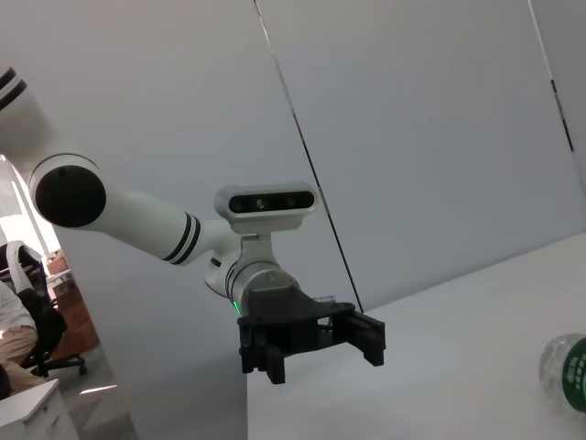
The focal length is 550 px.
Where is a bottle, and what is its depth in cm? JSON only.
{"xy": [562, 361], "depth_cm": 43.5}
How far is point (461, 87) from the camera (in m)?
0.877
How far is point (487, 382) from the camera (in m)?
0.553
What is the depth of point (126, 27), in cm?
83.0
